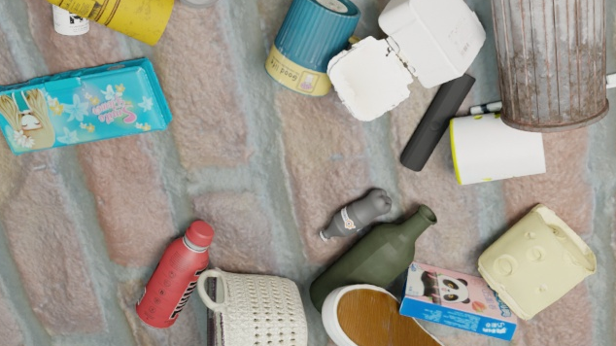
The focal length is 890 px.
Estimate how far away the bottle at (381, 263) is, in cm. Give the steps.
Edges: (316, 310), (432, 210)
Actual size ≈ 20.4 cm
Size in the image = √((432 - 316)² + (310 - 210)²) = 153 px
Distance from the camera = focal length × actual size / size in the image = 890 × 20.4 / 153 = 118.7 cm
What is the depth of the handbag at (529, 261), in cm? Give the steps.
Edges: (499, 298), (575, 231)
Actual size ≈ 13.1 cm
Size in the image = √((575 - 499)² + (298 - 231)²) = 101 px
Distance from the camera = focal length × actual size / size in the image = 890 × 13.1 / 101 = 115.4 cm
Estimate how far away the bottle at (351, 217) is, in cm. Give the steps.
Edges: (320, 237), (389, 195)
Actual size ≈ 10.7 cm
Size in the image = √((389 - 320)² + (237 - 195)²) = 81 px
Distance from the camera = focal length × actual size / size in the image = 890 × 10.7 / 81 = 117.6 cm
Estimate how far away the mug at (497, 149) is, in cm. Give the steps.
Edges: (450, 148), (543, 148)
Actual size ≈ 11.3 cm
Size in the image = 543 - 450 = 93 px
Distance from the camera = focal length × actual size / size in the image = 890 × 11.3 / 93 = 108.1 cm
